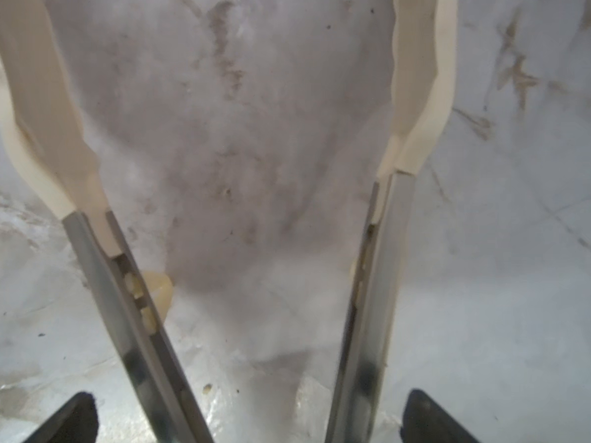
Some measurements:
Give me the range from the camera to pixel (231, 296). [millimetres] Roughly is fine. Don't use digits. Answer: One hundred twenty-five millimetres
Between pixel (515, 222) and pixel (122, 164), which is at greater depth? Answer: Pixel (515, 222)
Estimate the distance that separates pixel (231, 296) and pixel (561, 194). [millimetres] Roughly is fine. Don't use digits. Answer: One hundred thirty-two millimetres
